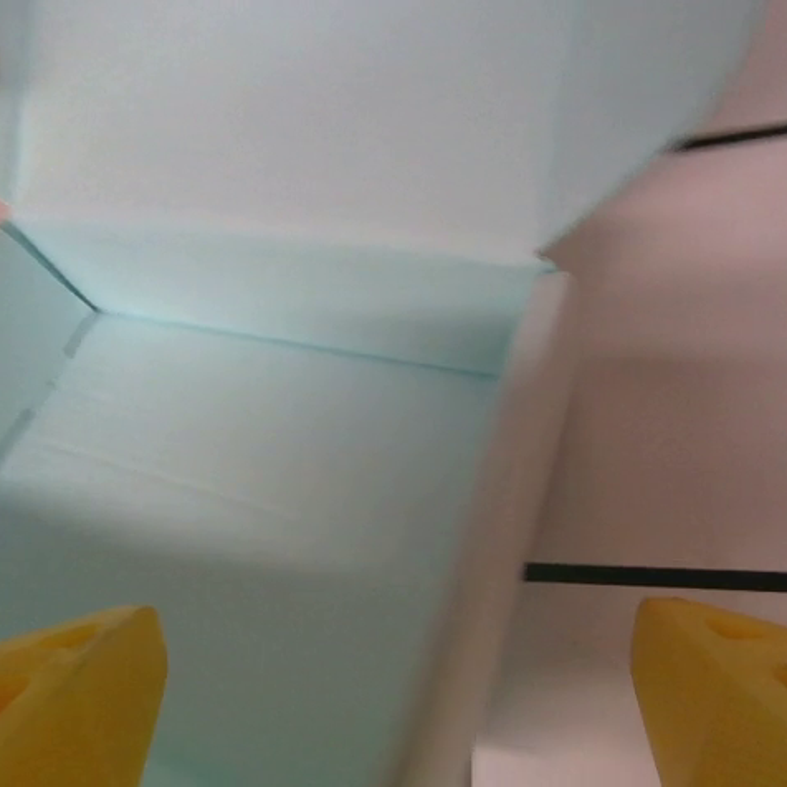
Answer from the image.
In a sideways sweep starting at the far right edge of the camera view, does the gripper line up with the tile at 739,419 after or before its current spot? Answer: before
Say someone nudges the tile at 739,419 straight away from the middle of the picture. Would it slide right or left? Answer: right
